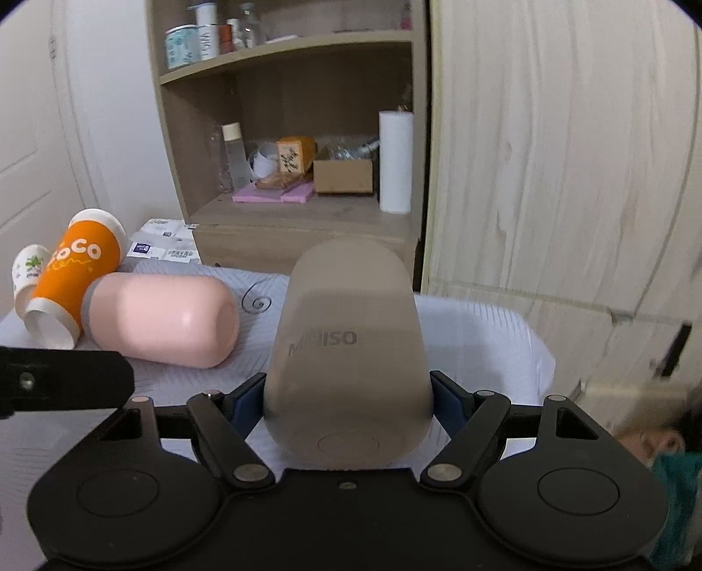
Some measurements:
Prompt: How far does the camera sit from the point at (350, 457)? Answer in mm. Just the number.
Response: 115

Prompt: Please determine how far apart the pink cup seen at (162, 325) and the taupe cup seen at (347, 347) are. Answer in mm. Just the number.
Response: 128

Prompt: Camera-wise, the worktop seen at (483, 325) or the taupe cup seen at (347, 347), which is closer?
Response: taupe cup

Prompt: The point at (572, 296) and the worktop seen at (483, 325): distance? Answer in mm. Just the number.
Response: 317

